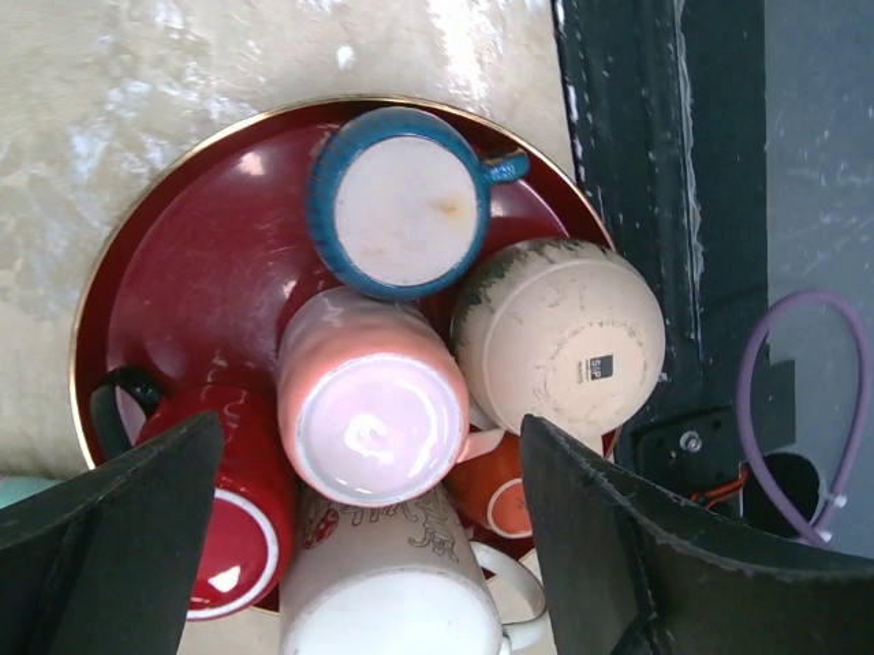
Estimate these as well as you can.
Were the wrist camera rolled upside down about its lens axis, would the cream speckled mug at column 559, row 335 show up to the right or left of the black handle? Answer: Left.
If this photo were flipped left-to-right, would the black handle be to the right or left of the glossy pink upside-down mug at column 372, row 410? Answer: Right.
Coming at the cream speckled mug at column 559, row 335 from the side nearest the gripper: is that from the left or right in the image? Answer: Left.
